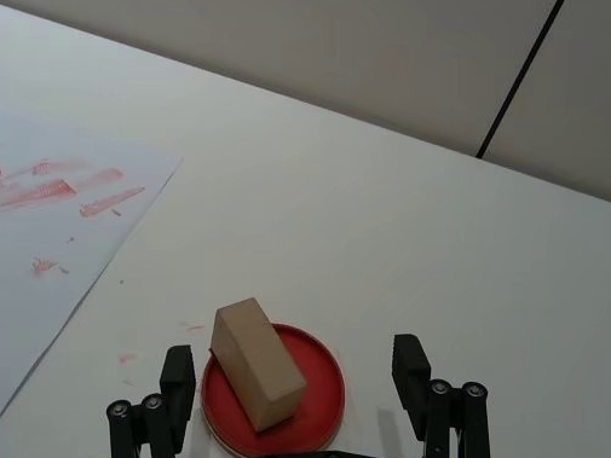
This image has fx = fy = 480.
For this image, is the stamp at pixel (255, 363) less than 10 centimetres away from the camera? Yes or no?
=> No.
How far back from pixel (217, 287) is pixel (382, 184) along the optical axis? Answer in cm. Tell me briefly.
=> Pixel (382, 184) sits 8.9 centimetres further back.
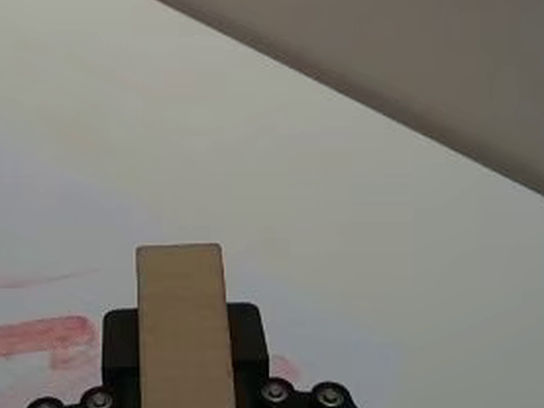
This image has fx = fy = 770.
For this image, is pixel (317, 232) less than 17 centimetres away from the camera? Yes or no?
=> No.
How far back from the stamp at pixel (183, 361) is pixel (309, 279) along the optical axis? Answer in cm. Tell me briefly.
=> Pixel (309, 279) sits 16.9 centimetres further back.
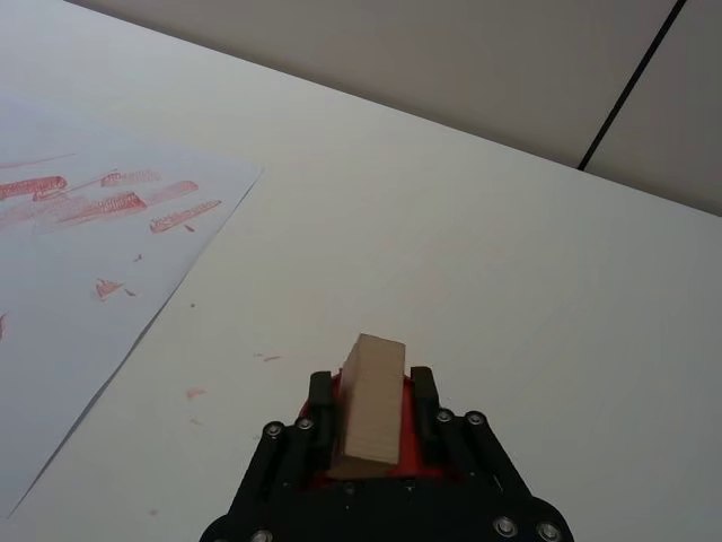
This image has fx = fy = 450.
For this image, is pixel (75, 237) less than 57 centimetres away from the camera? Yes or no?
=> Yes.
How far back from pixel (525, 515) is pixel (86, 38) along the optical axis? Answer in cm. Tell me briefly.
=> Pixel (86, 38) sits 25.3 centimetres further back.
